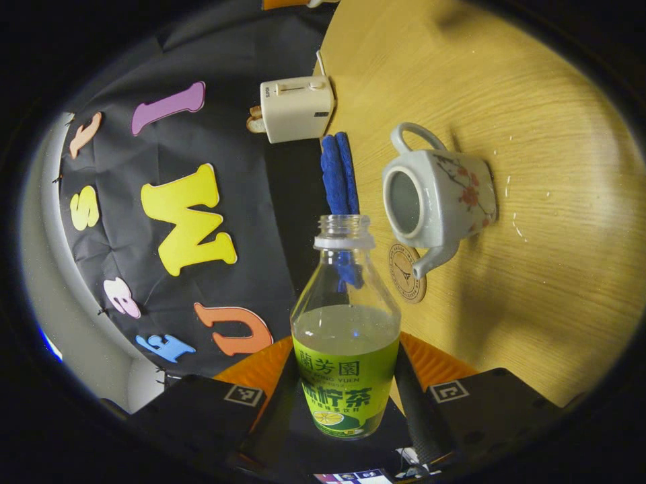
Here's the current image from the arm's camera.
Input: Estimate the distance between the camera and the spot at pixel (253,290). [inches] No need to be exact. Leave out the unit.
Output: 25
Input: From this vantage point, how far off is the spot at pixel (305,151) (inches)? No need to be exact. Leave out the unit.
Output: 23
Input: From this vantage point, how far off is the spot at pixel (356,252) (inches)? No need to be exact. Leave out the unit.
Output: 4
Input: Compare the spot at pixel (509,314) with the spot at pixel (219,150): which one is closer to the camera?
Output: spot at pixel (509,314)
Input: Tell me the distance between the camera and the spot at pixel (198,251). [inches] No need to be exact. Leave out the unit.
Output: 23
Input: I'd like the distance from the camera to the spot at pixel (241,379). [inches] No need to be exact. Leave out the unit.
Output: 3
Input: If you stretched a string from the spot at pixel (198,251) straight to the spot at pixel (219,150), how long would it be (inches)? No need to be exact. Leave out the unit.
Output: 14
